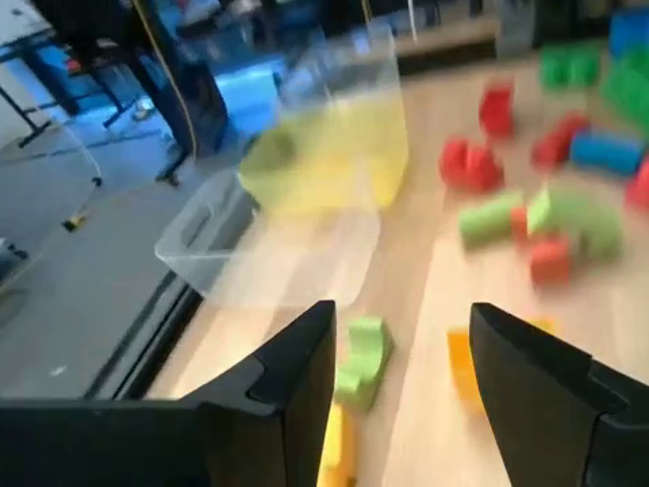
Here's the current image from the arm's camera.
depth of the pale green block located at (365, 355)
0.34 m.
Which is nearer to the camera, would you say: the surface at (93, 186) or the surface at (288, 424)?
The surface at (288, 424).
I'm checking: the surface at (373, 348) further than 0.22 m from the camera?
Yes.
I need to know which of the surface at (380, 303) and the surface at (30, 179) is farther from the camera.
The surface at (30, 179).
